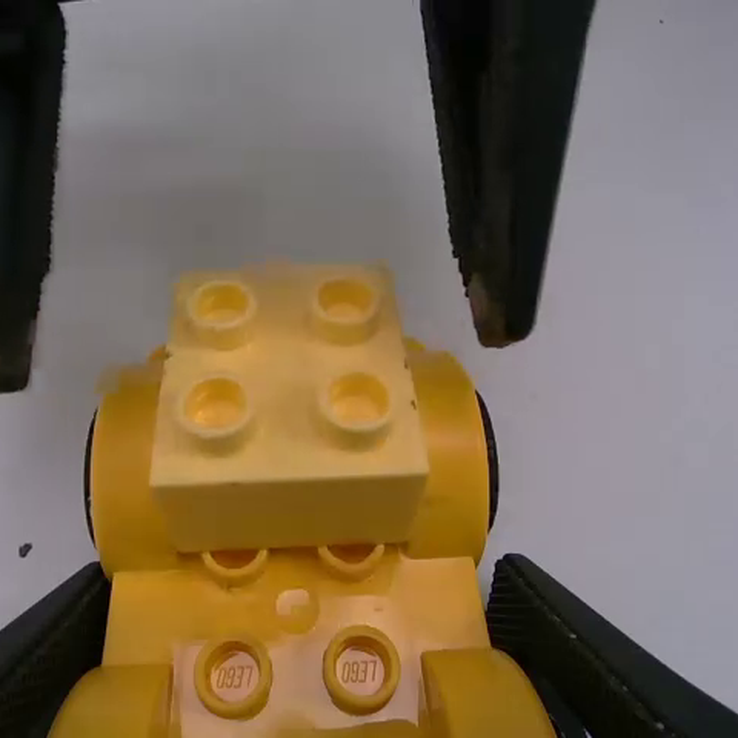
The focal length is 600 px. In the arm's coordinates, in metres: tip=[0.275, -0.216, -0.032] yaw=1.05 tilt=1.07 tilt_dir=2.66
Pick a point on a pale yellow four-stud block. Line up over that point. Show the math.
Pale yellow four-stud block: pixel (292, 400)
Going straight down, the gripper lands at: (306, 592)
Offset right in the picture ≈ 0.000 m
Offset up in the picture ≈ 0.014 m
Picture right, in the arm's axes = (cos(yaw), sin(yaw)) = (cos(1.05), sin(1.05)) = (0.498, 0.867)
Picture up, in the arm's axes = (-sin(yaw), cos(yaw)) = (-0.867, 0.498)
Move = offset right × picture right + offset up × picture up = 0.000 × (0.498, 0.867) + 0.014 × (-0.867, 0.498) = (-0.012, 0.007) m
New position = tip + move = (0.275, -0.216) + (-0.012, 0.007) = (0.263, -0.209) m
Distance to move = √((-0.012)² + 0.007²) = 0.014 m
Lined up before moving (within 0.02 m)? 0.014 < 0.02, so yes
